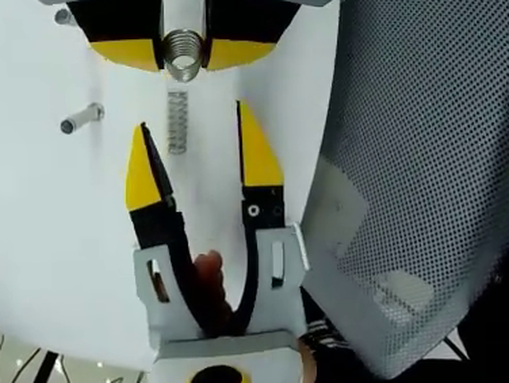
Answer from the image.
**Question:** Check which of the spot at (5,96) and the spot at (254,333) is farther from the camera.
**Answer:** the spot at (5,96)

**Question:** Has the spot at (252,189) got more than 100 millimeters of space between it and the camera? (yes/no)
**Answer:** yes

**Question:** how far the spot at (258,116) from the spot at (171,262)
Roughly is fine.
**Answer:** 149 millimeters

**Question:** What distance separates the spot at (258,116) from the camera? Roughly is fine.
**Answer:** 242 millimeters

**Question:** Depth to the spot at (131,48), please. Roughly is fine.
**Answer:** 80 millimeters

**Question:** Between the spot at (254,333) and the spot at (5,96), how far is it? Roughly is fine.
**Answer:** 295 millimeters

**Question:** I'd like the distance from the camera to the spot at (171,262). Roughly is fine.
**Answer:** 144 millimeters

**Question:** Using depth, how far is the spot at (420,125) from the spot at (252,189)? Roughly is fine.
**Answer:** 160 millimeters

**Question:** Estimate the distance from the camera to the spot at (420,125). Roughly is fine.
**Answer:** 204 millimeters

